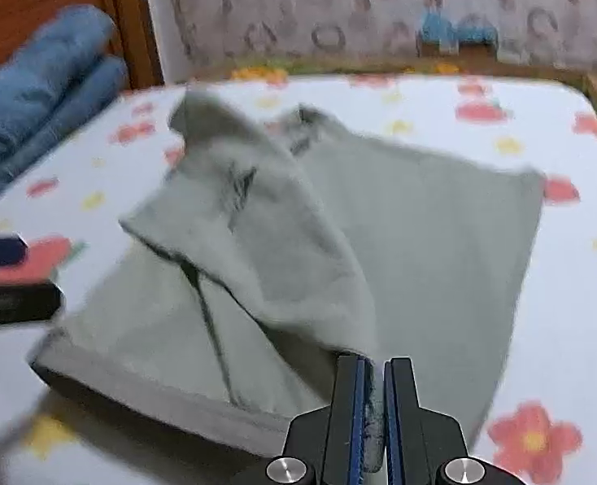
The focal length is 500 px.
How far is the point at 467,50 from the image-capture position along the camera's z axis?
1.810 meters

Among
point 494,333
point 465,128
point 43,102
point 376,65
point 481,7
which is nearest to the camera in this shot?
point 494,333

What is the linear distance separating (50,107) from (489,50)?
1.723m

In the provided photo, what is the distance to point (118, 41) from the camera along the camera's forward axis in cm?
138.8

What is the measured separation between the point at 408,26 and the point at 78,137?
5.978 feet

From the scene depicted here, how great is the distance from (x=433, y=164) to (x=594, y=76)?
129.8 centimetres

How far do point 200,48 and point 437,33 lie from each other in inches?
43.91

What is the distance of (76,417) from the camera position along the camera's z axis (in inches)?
8.25

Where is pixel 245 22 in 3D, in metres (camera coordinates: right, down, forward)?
(-0.262, -0.995, 2.218)

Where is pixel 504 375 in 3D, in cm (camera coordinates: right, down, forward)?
(8.4, 5.5, 19.7)

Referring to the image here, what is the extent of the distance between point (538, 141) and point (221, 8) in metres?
2.163

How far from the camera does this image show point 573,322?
8.40 inches

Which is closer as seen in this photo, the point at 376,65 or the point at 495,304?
the point at 495,304

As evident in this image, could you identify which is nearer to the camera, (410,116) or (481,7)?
(410,116)

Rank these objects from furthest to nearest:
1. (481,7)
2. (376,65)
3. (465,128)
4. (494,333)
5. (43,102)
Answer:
(481,7)
(376,65)
(43,102)
(465,128)
(494,333)

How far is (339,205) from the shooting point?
11.60 inches

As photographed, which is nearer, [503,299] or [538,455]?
[538,455]

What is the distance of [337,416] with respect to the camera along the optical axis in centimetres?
10.1

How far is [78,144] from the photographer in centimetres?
51.5

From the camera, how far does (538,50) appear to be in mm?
1864

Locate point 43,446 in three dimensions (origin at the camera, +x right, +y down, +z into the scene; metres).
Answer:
(-0.114, 0.087, 0.197)

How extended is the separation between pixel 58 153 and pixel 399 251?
0.406m

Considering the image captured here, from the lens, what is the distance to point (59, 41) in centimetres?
54.2
